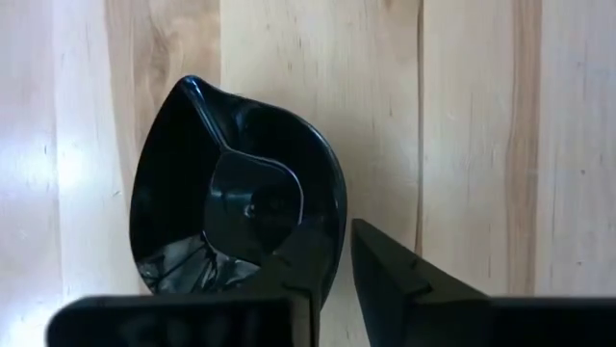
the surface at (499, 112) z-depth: 12.3 cm
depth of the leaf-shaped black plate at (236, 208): 13.3 cm
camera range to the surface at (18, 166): 15.9 cm
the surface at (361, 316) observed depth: 13.5 cm
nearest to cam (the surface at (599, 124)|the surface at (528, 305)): the surface at (528, 305)
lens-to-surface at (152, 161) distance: 12.5 cm
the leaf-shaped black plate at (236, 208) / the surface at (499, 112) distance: 11.4 cm
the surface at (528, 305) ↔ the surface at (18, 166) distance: 21.5 cm
